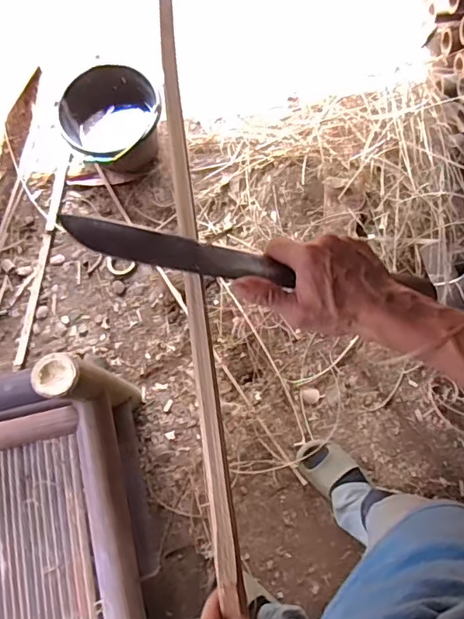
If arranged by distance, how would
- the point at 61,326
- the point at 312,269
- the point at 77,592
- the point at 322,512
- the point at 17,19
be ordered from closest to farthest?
the point at 312,269
the point at 77,592
the point at 322,512
the point at 61,326
the point at 17,19

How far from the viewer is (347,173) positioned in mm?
1441

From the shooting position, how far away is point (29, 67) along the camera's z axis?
157.7 cm

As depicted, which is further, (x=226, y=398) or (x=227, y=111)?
(x=227, y=111)

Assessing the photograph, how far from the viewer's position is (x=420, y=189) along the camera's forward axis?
1294 millimetres

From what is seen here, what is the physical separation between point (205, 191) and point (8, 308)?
2.064 feet

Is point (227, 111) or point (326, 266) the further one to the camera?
point (227, 111)

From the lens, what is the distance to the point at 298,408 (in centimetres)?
134.6

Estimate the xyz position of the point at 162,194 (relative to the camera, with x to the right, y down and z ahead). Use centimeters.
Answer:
(-19.8, -33.8, 149.1)

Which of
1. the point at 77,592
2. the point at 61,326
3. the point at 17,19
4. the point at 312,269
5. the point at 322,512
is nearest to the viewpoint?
the point at 312,269

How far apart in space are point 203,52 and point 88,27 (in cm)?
37.0

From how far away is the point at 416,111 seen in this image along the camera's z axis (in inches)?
52.57

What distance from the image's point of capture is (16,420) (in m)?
1.054

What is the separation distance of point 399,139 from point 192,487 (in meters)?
1.038

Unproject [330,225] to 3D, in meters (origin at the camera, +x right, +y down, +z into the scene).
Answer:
(0.274, -0.232, 1.391)

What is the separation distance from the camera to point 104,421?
105.9cm

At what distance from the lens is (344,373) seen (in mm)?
1350

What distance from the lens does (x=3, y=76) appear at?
1.587 m

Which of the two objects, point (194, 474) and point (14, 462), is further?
point (194, 474)

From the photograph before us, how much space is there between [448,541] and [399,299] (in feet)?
0.798

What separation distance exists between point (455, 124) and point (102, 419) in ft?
3.883

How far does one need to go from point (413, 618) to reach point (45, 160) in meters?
1.535

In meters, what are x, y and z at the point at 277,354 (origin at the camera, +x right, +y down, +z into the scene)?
(0.124, 0.116, 1.367)
